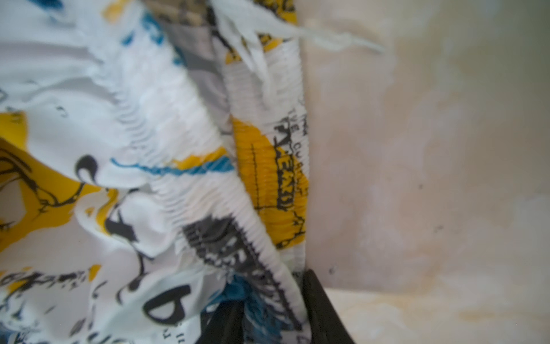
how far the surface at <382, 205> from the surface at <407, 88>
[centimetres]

4.3

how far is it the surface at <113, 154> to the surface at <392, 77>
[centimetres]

10.1

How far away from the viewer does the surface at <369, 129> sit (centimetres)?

7.4

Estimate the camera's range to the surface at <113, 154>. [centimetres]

6.7

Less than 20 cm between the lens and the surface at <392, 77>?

yes

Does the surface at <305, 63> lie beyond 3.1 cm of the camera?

yes

